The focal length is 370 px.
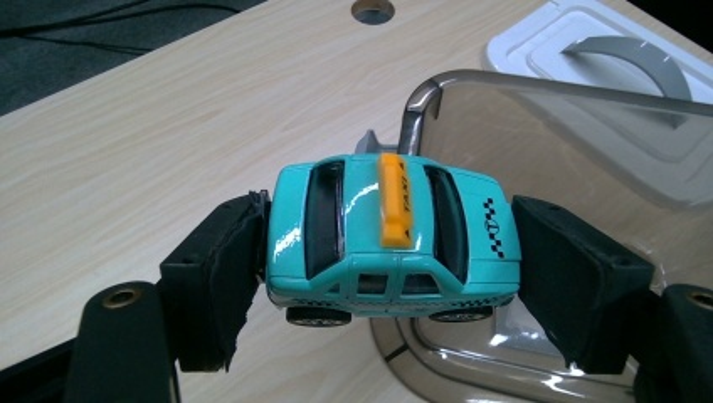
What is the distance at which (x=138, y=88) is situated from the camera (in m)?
0.362

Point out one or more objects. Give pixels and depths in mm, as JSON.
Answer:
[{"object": "teal toy taxi", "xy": [390, 240], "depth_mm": 72}]

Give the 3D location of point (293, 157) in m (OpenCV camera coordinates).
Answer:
(-0.057, -0.040, 0.327)

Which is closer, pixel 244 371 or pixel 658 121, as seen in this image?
pixel 658 121

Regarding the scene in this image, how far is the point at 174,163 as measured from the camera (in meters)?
0.323

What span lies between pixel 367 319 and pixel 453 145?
13.8cm

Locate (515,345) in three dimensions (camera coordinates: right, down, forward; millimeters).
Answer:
(113, 103, 259)

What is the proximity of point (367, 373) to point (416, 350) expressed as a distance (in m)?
0.038

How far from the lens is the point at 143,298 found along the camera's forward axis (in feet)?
0.207

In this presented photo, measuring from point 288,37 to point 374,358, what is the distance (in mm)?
331

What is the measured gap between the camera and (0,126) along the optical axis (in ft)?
1.119

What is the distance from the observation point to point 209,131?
33.9 centimetres

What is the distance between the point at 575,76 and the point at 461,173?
0.356 m

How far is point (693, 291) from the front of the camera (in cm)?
6.5

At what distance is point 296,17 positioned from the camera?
0.408 m

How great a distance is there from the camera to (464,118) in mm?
212

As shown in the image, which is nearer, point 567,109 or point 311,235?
point 311,235
